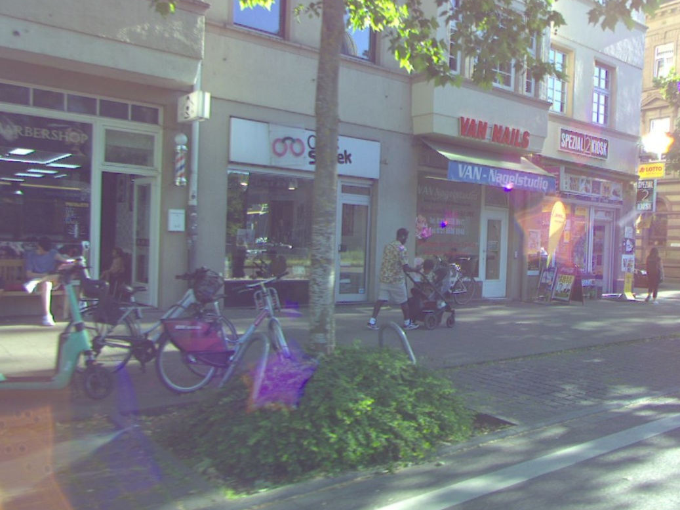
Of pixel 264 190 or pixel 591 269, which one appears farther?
pixel 264 190

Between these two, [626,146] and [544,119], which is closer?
[544,119]

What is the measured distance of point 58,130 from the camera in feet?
33.5

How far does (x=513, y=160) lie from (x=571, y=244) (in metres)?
4.39

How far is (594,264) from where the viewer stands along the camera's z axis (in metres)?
20.3

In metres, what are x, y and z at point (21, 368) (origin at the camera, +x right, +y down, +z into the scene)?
(-3.24, 1.11, 6.80)

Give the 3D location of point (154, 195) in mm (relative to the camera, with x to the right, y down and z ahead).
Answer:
(-3140, -972, 11226)

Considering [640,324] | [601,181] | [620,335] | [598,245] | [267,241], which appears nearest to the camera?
[620,335]

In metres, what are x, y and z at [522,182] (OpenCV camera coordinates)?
(4.25, -1.62, 14.93)

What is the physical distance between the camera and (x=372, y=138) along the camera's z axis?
13.6 metres

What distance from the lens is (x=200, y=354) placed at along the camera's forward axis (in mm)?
6229

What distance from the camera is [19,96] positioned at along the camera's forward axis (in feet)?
32.5

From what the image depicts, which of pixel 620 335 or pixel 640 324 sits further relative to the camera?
pixel 640 324

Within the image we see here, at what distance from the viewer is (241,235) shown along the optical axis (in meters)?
12.9

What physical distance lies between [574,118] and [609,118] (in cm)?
233

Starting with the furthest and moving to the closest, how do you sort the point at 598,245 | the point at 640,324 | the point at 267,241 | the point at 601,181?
the point at 598,245 > the point at 601,181 > the point at 267,241 > the point at 640,324

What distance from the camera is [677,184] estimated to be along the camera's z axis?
103ft

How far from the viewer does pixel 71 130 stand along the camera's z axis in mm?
10341

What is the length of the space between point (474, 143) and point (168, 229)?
7862mm

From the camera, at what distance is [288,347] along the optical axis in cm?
695

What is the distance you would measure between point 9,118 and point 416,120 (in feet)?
26.1

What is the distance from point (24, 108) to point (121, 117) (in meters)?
1.41

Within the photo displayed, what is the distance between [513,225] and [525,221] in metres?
0.37
